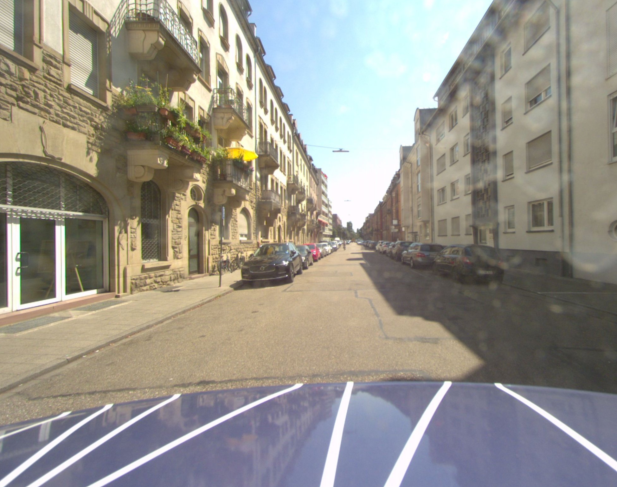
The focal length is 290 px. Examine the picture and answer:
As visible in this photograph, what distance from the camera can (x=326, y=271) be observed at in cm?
1588

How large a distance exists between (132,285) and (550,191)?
15595mm

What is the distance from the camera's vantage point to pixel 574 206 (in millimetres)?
9309

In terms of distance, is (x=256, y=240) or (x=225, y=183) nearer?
(x=225, y=183)

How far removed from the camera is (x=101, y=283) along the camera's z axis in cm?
903

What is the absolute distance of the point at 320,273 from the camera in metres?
15.1

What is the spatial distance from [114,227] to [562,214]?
15.2 m

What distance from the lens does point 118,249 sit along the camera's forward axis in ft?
29.9

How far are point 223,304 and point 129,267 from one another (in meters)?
3.04

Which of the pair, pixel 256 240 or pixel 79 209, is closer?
pixel 79 209

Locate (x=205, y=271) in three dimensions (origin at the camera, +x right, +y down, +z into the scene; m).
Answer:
(-4.57, 1.29, 14.15)

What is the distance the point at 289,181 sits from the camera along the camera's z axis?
1315 inches

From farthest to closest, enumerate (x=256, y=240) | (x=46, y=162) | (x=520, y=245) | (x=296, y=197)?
(x=296, y=197)
(x=256, y=240)
(x=520, y=245)
(x=46, y=162)

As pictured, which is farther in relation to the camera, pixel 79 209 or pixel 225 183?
pixel 225 183

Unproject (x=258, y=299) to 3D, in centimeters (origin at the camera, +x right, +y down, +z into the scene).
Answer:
(-147, 173, 937)

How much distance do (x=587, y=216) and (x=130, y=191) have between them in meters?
15.1

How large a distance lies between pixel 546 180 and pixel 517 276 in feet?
13.9

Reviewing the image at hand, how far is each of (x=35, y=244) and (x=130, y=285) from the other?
2.82 m

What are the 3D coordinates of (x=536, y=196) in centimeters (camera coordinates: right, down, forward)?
(1021, -211, 1150)

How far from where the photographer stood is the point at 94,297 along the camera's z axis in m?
8.75

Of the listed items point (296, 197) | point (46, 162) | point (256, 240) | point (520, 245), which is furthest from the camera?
point (296, 197)

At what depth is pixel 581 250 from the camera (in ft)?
29.9

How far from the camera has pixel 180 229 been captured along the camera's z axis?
12.1 m
